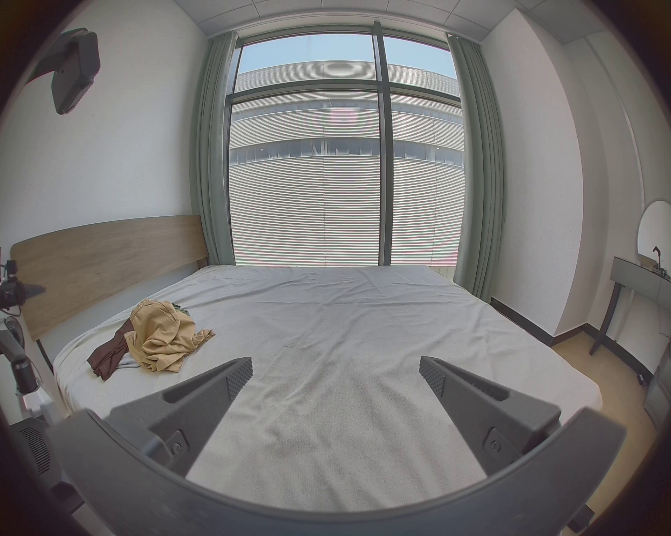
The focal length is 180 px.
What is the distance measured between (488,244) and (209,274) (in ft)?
7.570

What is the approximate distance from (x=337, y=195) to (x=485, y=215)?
1.294 meters

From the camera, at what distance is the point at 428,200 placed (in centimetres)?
138.0

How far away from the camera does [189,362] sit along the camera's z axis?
16.55 inches

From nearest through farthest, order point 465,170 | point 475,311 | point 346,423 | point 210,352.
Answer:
point 346,423 → point 210,352 → point 475,311 → point 465,170

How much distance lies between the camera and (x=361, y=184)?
4.767 feet

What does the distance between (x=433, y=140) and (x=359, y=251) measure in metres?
1.203

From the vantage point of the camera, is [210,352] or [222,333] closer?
[210,352]

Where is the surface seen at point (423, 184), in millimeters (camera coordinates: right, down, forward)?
(746, -713, 1352)

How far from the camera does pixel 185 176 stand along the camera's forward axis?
3.922ft

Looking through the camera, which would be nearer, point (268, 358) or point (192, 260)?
point (268, 358)

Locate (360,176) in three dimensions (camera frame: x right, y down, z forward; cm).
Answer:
(21.7, -78.6, 143.6)

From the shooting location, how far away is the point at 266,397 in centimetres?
35.1

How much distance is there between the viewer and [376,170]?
1421 millimetres

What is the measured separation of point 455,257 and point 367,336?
54.27 inches

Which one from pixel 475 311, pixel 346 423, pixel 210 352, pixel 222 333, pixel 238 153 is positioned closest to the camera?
pixel 346 423

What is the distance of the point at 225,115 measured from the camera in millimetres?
1213

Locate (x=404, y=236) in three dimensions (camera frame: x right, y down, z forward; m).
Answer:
(0.590, -0.271, 1.459)

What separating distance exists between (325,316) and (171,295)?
0.930 meters

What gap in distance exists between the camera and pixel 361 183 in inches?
57.15

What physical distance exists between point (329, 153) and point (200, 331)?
1537 millimetres

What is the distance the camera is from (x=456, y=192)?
4.390 feet

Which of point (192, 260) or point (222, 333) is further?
point (192, 260)
